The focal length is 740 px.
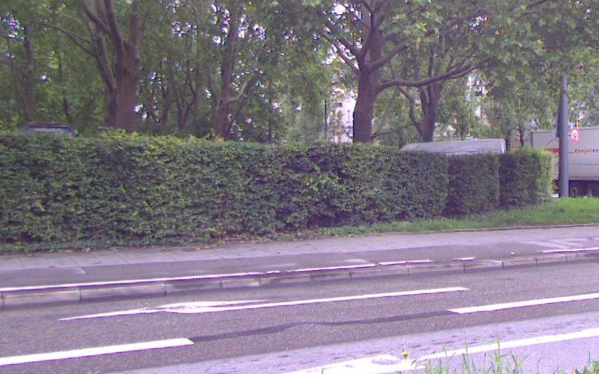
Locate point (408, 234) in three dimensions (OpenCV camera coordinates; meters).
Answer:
(2.14, 0.88, 14.34)

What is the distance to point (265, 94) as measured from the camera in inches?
2165

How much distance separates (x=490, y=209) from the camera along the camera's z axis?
19289mm

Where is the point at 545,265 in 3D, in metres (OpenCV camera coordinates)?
(3.82, 1.17, 11.20)

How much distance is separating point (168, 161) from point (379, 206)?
5115 mm

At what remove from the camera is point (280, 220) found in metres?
14.9

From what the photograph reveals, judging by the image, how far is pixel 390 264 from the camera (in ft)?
36.2

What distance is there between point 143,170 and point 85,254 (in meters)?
1.93

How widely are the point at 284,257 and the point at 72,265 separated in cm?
298

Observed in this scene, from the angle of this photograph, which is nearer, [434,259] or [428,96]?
[434,259]

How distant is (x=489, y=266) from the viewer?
1120 centimetres

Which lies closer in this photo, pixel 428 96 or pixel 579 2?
pixel 579 2

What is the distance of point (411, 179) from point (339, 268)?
6.65 metres

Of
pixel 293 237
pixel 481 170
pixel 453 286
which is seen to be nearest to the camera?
pixel 453 286

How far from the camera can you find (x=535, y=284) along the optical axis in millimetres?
9428

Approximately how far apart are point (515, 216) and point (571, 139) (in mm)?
20336

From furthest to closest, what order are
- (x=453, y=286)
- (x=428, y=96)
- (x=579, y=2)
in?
(x=428, y=96), (x=579, y=2), (x=453, y=286)

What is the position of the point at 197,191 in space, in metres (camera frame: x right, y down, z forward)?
(-1.79, 0.07, 13.56)

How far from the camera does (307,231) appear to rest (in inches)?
574

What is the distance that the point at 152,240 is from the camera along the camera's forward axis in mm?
13185

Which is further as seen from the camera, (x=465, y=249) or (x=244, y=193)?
(x=244, y=193)

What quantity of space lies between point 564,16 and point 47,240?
465 inches

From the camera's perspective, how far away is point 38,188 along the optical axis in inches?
486
